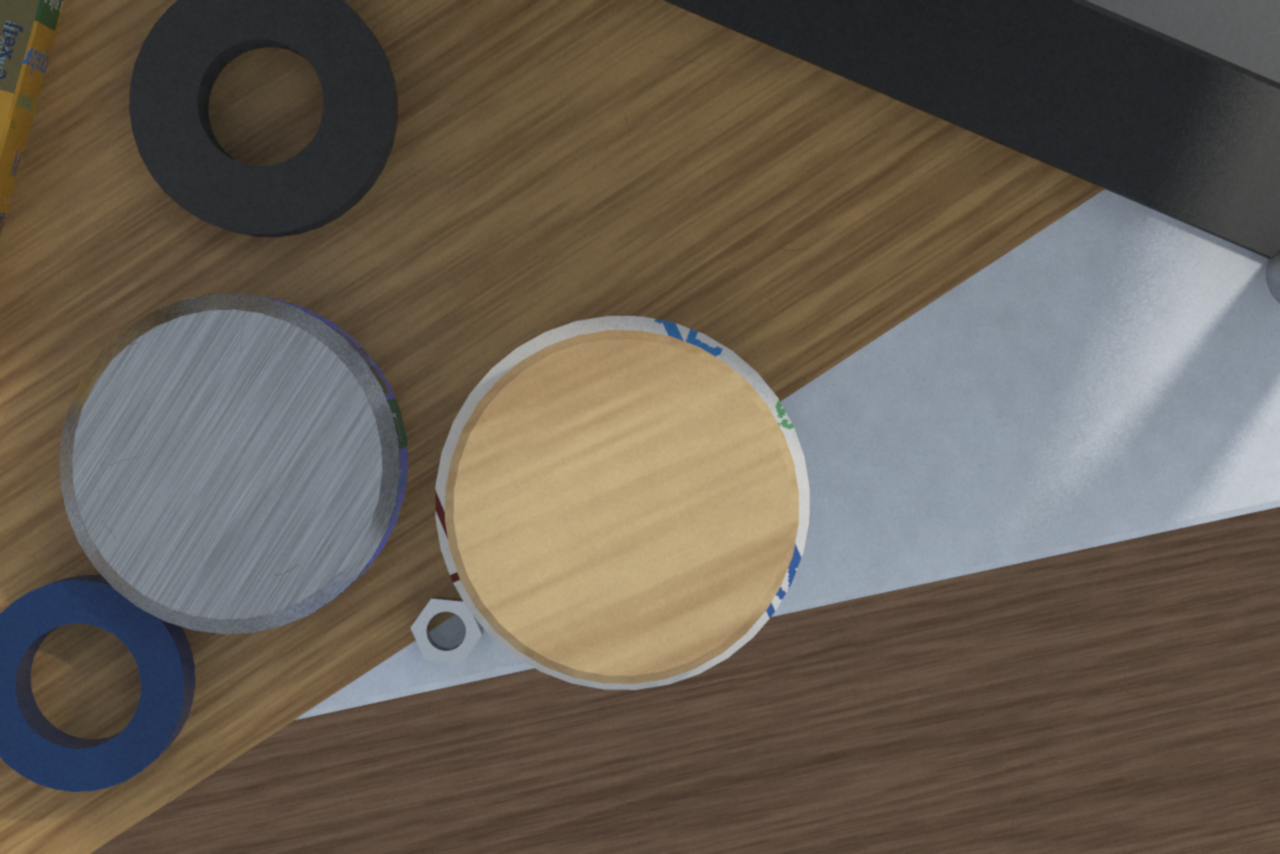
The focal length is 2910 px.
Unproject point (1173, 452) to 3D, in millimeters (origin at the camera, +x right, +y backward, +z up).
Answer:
(139, -757, -7)

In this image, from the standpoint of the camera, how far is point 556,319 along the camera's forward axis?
75.6cm

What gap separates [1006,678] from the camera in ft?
4.589

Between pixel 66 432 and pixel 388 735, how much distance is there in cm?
69.1

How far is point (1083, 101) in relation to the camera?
0.749 meters

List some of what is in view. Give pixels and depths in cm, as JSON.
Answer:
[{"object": "nut", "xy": [439, 651], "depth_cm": 74.9}]

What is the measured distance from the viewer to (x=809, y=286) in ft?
2.480

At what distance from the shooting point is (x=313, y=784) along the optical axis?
1.400 metres

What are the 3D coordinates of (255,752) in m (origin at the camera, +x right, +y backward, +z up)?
(-0.185, -1.399, -0.156)

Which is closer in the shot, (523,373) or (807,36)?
(523,373)

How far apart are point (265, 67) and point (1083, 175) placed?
213 mm

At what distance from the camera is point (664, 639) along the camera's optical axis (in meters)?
0.625

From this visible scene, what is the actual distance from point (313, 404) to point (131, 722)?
0.314 feet

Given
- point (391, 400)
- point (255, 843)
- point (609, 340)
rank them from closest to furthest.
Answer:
point (609, 340) < point (391, 400) < point (255, 843)

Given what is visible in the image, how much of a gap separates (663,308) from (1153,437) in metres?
0.132

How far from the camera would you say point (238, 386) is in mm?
721

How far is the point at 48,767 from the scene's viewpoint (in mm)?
740

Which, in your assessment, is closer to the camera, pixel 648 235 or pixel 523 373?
pixel 523 373
